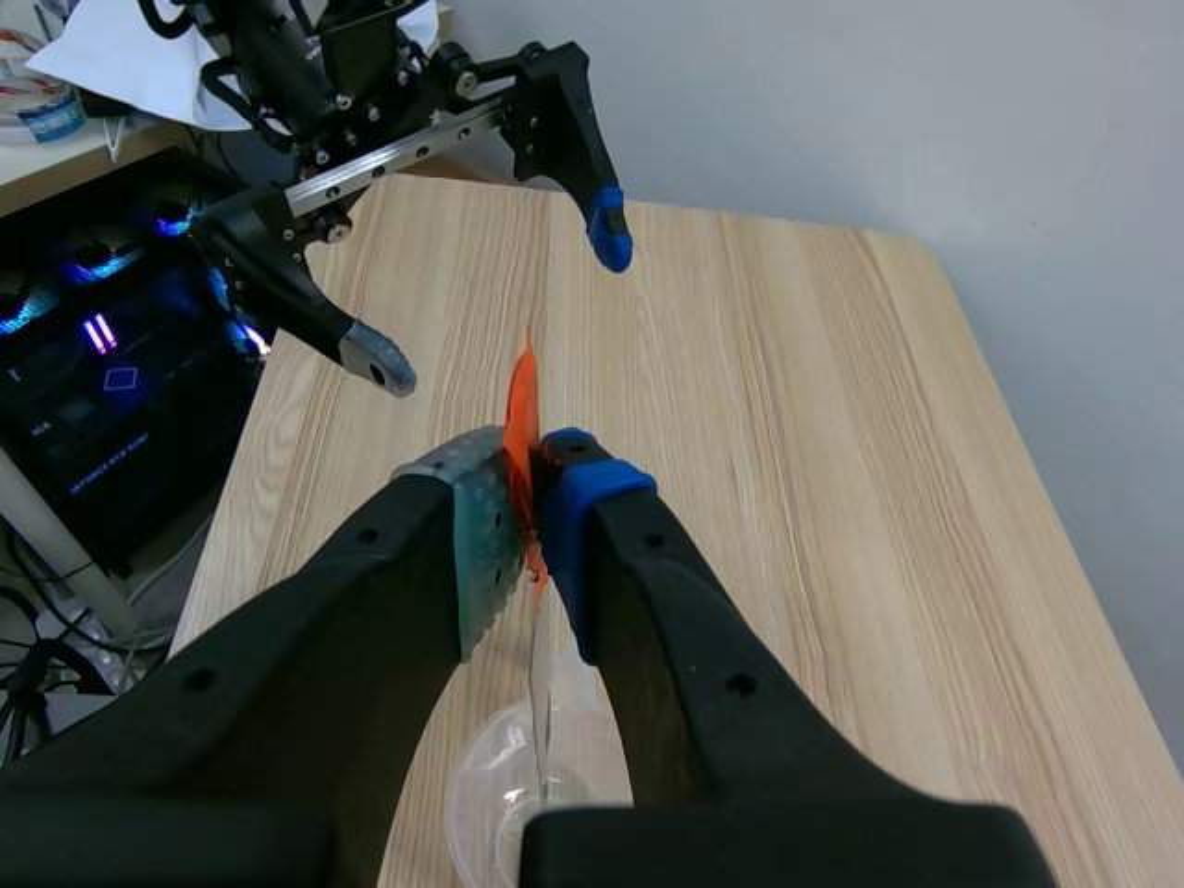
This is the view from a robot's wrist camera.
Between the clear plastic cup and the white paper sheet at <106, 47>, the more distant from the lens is the white paper sheet.
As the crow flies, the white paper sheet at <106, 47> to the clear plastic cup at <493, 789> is 27.2 inches.
